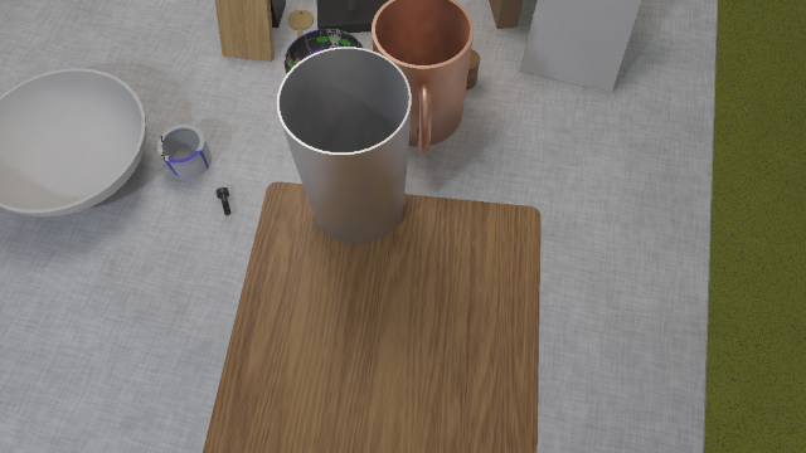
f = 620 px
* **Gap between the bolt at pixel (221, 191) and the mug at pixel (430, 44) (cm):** 15.8 centimeters
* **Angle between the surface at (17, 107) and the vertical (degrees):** 25°
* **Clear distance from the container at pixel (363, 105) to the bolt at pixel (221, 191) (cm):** 7.3 centimeters
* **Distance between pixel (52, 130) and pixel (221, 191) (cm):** 18.7 centimeters
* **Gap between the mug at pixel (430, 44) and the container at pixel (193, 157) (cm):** 16.3 centimeters
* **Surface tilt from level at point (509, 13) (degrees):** 90°
